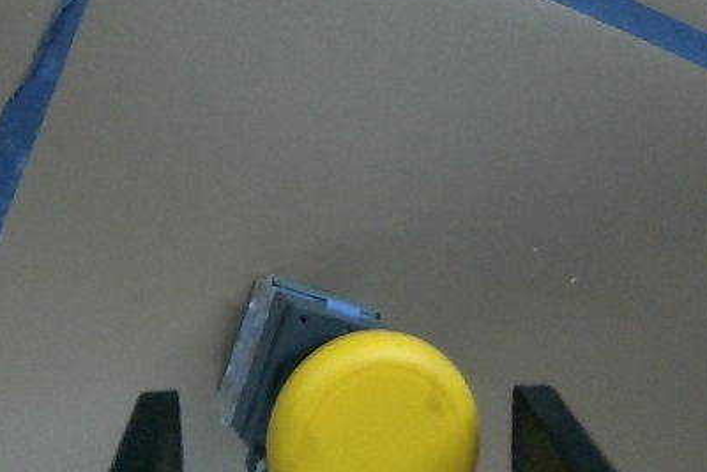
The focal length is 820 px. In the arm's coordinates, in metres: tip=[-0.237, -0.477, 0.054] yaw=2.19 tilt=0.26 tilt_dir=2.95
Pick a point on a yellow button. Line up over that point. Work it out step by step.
Yellow button: pixel (372, 439)
Spot straight below the gripper: (345, 434)
Offset right in the image ~ 0.001 m
Offset up in the image ~ 0.003 m
Image right, in the arm's axes = (cos(yaw), sin(yaw)) = (cos(2.19), sin(2.19)) = (-0.580, 0.814)
Image up, in the arm's axes = (-sin(yaw), cos(yaw)) = (-0.814, -0.580)
Move = offset right * image right + offset up * image up = 0.001 * (-0.580, 0.814) + 0.003 * (-0.814, -0.580) = (-0.003, -0.001) m
Target = tip + move = (-0.237, -0.477) + (-0.003, -0.001) = (-0.240, -0.478) m
Length of the move = sqrt((-0.003)**2 + (-0.001)**2) = 0.003 m
Lined up already (within 0.02 m)? 0.003 < 0.02, so yes
